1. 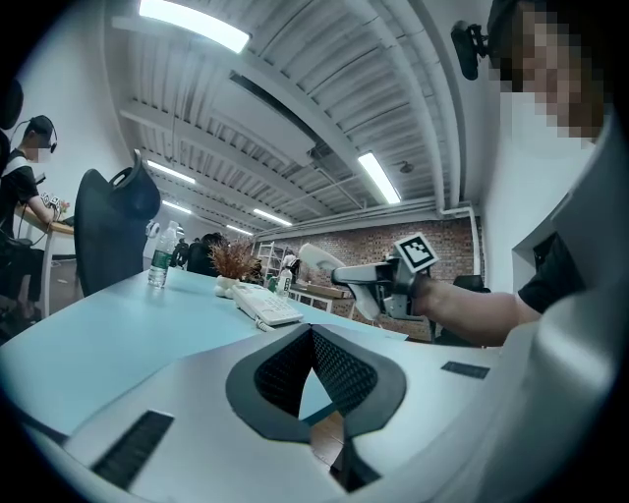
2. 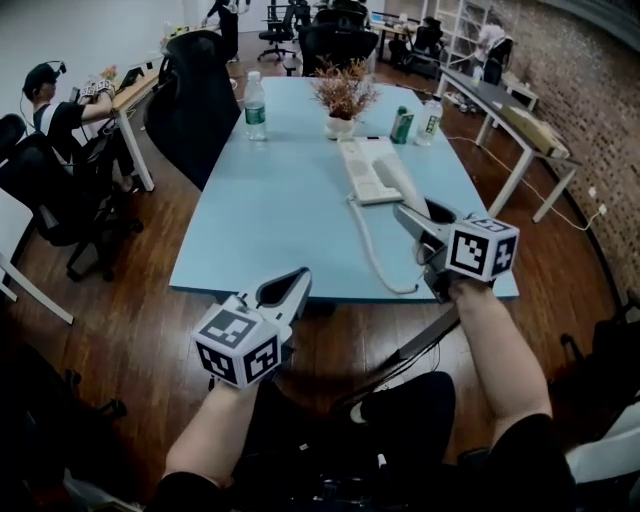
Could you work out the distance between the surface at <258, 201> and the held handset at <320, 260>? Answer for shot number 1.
About 4.31 metres.

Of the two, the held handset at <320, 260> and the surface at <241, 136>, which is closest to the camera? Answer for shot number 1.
That would be the held handset at <320, 260>.

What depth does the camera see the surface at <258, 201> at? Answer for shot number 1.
The surface at <258, 201> sits about 4.01 metres away.

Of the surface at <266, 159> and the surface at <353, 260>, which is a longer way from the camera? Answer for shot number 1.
Farther: the surface at <353, 260>

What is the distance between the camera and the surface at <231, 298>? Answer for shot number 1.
The surface at <231, 298> sits about 0.50 metres away.

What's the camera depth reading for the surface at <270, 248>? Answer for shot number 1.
It's about 4.84 metres away.

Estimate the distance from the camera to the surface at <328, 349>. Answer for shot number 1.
Somewhere near 0.08 metres.

